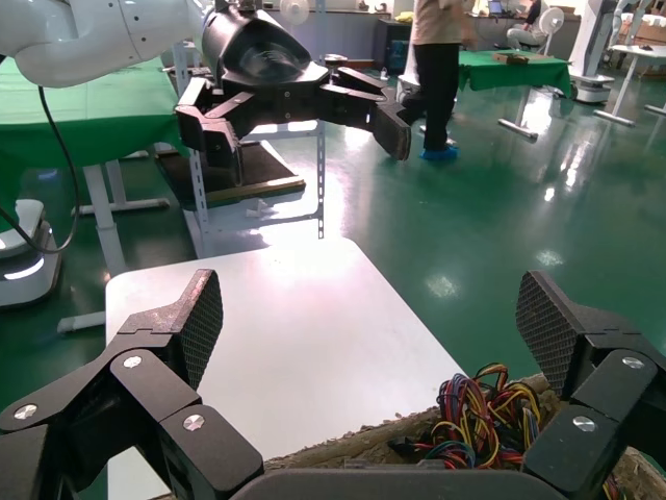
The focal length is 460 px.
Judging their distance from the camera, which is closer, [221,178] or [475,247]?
[221,178]

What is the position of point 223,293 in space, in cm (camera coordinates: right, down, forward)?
(-23.4, 9.3, 97.2)

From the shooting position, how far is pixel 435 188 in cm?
300.1

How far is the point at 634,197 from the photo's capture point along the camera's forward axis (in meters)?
2.94

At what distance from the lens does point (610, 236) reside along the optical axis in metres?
2.51

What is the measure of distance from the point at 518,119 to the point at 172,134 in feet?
12.21

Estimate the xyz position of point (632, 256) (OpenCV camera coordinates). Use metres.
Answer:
(1.577, 0.036, 2.352)

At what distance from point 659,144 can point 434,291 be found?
3160mm

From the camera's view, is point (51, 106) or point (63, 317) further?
point (63, 317)

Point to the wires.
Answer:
(489,422)

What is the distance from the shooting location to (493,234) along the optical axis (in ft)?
8.14

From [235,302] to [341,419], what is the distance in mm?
358

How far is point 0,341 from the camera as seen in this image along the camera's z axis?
1695 millimetres

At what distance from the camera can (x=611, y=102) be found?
5.09m

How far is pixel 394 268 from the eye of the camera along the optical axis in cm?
218.2

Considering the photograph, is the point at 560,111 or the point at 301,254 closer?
the point at 301,254

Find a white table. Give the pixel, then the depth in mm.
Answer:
(290,333), 864 mm

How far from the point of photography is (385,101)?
0.31 m

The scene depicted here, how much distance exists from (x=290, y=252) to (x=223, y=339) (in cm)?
31.6
